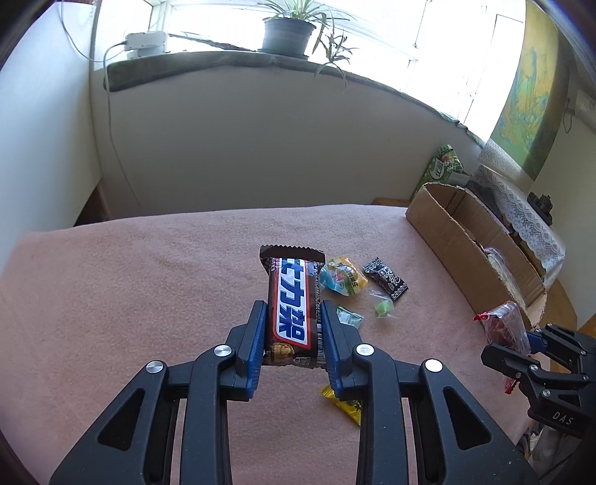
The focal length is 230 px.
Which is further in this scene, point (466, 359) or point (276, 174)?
point (276, 174)

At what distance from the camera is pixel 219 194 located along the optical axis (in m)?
0.651

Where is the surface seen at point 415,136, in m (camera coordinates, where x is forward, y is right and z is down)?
(0.690, 0.450, -0.410)

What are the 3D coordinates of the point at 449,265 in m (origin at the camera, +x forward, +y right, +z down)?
(0.255, 0.208, 0.024)

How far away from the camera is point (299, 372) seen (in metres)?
0.152

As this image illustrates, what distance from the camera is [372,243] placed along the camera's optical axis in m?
0.267

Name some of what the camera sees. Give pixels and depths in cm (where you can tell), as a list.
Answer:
- bright window (447, 44)
- lace-edged cloth (522, 208)
- white power strip (145, 43)
- potted spider plant (288, 31)
- pink blanket (130, 298): 15.6 cm
- landscape painting (528, 97)

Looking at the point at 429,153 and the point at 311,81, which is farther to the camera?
the point at 429,153

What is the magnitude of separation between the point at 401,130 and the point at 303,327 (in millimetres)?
802

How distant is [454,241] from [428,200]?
6.7 cm

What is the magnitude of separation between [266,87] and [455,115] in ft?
6.540

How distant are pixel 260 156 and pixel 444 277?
21.37 inches

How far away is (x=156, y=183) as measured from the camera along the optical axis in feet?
1.796

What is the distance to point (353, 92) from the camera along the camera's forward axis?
52.5 cm

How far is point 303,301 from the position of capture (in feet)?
0.381

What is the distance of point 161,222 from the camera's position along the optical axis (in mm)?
222

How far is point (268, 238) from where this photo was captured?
24.0cm

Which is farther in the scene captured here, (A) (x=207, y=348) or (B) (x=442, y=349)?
(B) (x=442, y=349)
